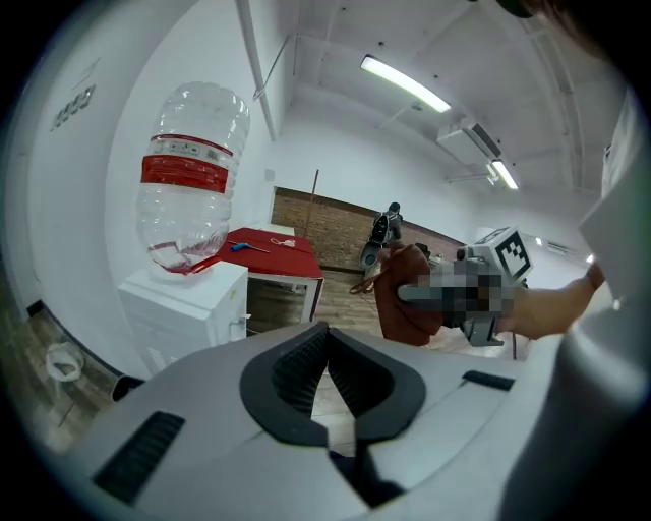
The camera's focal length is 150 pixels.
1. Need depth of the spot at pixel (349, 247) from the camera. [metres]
3.16 m
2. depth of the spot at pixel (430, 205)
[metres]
2.93 m
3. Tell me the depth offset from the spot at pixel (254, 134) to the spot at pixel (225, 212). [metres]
-0.93 m
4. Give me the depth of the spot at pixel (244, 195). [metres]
1.53 m
